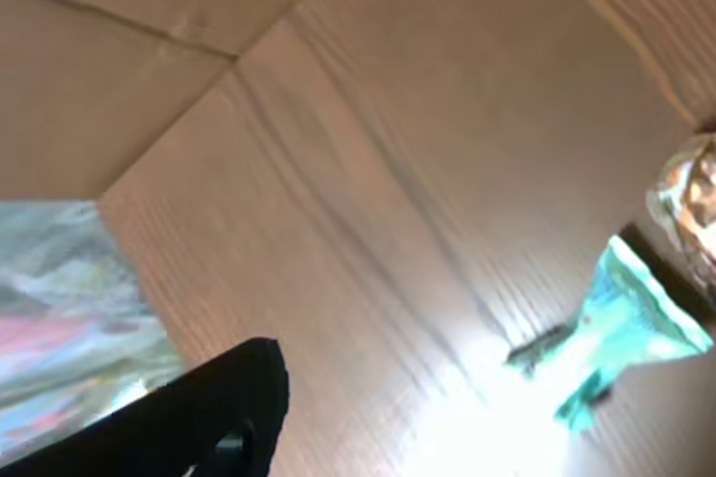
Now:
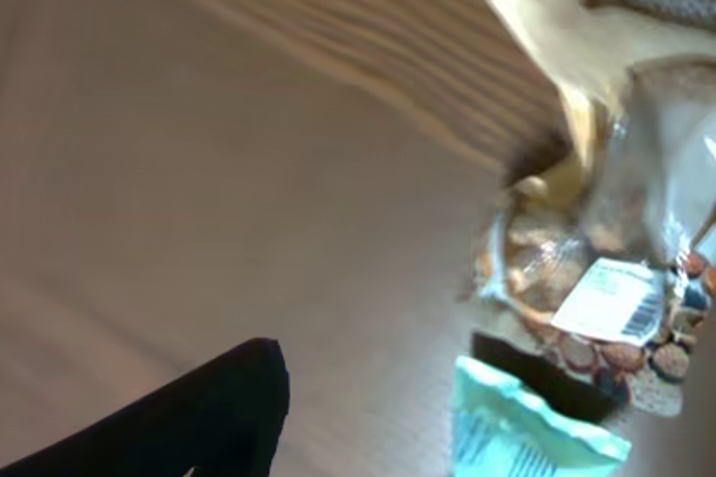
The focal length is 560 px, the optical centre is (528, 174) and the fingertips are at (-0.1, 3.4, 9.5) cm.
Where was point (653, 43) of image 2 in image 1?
out of view
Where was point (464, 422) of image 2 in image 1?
[603, 278]
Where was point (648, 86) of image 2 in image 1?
out of view
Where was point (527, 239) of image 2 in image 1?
[711, 170]
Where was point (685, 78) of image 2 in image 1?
out of view
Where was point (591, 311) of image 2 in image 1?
out of view
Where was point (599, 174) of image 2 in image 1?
out of view
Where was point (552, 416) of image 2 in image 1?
[664, 301]
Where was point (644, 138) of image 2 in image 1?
out of view
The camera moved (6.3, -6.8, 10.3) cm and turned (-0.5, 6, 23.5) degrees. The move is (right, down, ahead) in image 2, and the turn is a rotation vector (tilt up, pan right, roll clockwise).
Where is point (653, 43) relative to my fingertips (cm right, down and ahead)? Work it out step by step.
Match in image 1: out of view, so can't triangulate
Depth by eye ≈ 21.4 cm
Right of the camera = (x - centre x) × depth / focal length = (653 - 528) × 21.4 / 560 = 4.8 cm
Down from the camera = (y - centre y) × depth / focal length = (43 - 174) × 21.4 / 560 = -5.0 cm
From the fingertips = (right, down, depth) - fingertips = (4.8, -5.0, 21.4) - (-0.1, 3.4, 9.5) = (4.9, -8.4, 11.9) cm
Between the fingers? no
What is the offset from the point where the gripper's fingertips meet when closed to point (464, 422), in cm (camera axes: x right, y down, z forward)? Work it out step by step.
Match in image 1: (603, 278)
Lens distortion: small
Without the rotation = (603, 278) rotated by (0.5, -6, -23.5) degrees = (579, 246)
Shift in y = 246 - 422 = -176 px
Pixels from centre = 246 - 174 = 72 px
Depth = (focal length × move down - pixels from centre × move ahead) / shift = (560 × (-6.8) - 72 × 10.3) / (-176) = (-3808 - 741.6) / (-176) = -4549.6 / (-176) = 25.9 cm
Right of the camera = (x - centre x) × depth / focal length = (464 - 528) × 25.9 / 560 = -3.0 cm
Down from the camera = (y - centre y) × depth / focal length = (422 - 174) × 25.9 / 560 = 11.5 cm
From the fingertips = (right, down, depth) - fingertips = (-3.0, 11.5, 25.9) - (-0.1, 3.4, 9.5) = (-2.9, 8.1, 16.4) cm
Between the fingers? no
